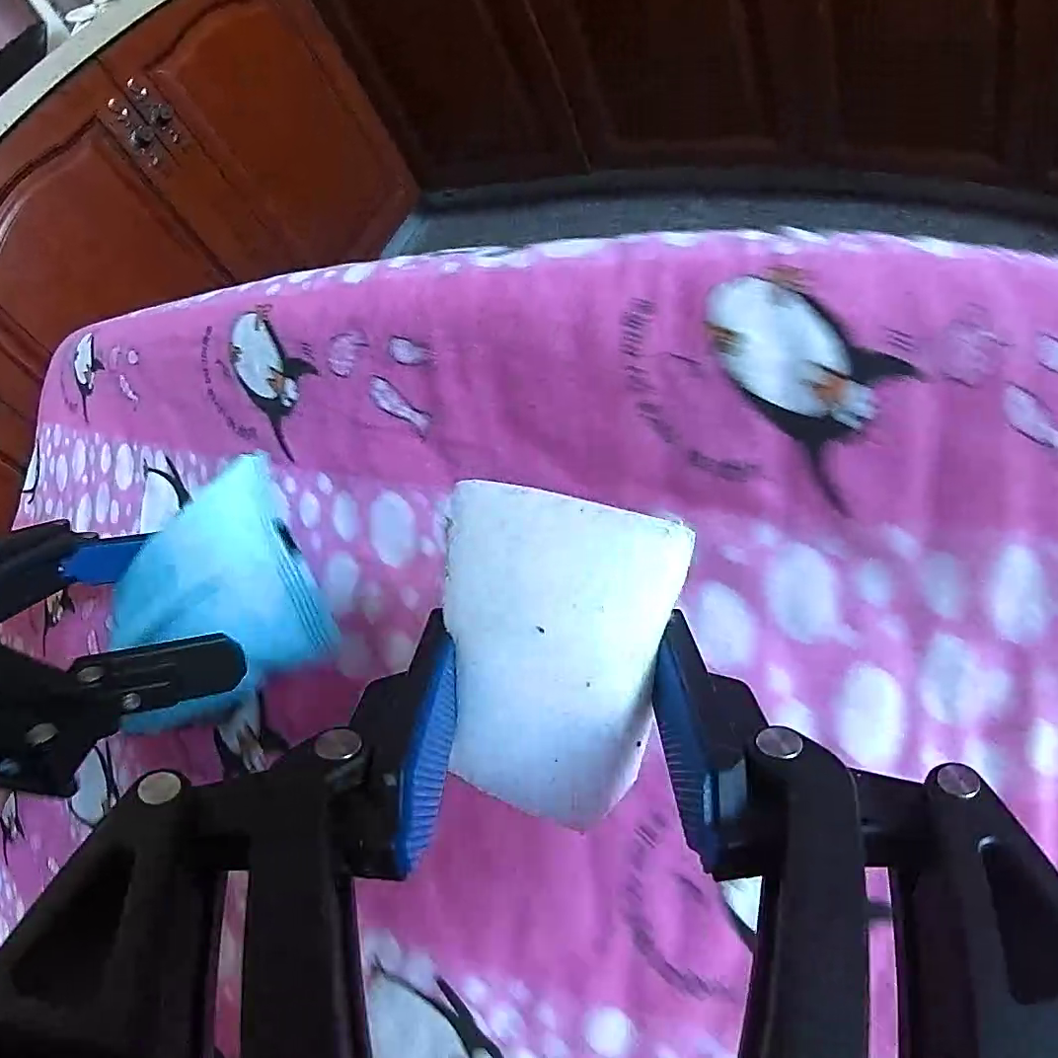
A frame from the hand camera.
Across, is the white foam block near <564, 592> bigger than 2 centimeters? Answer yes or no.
Yes.
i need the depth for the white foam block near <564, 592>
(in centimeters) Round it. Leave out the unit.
10
